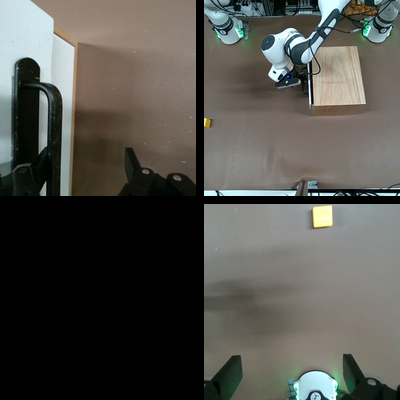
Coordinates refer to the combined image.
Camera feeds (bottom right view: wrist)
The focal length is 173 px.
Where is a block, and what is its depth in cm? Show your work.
Position in the image: (322, 216)
Endpoints: (312, 217), (332, 215)
Apparent span = √((332 - 312)² + (217 - 215)²) = 20 px
True span ≈ 5.5 cm
Distance = focal length · true span / apparent span = 173 · 5.5 / 20 = 47.6 cm
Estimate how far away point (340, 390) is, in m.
0.76
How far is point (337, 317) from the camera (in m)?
0.62
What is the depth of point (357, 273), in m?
0.55
